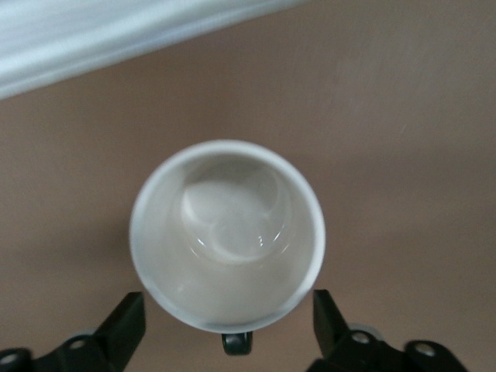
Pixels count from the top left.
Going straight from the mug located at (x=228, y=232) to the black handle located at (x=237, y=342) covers 3.5 inches.
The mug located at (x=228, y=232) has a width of 5.3 inches.
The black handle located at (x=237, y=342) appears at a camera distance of 9.3 inches.
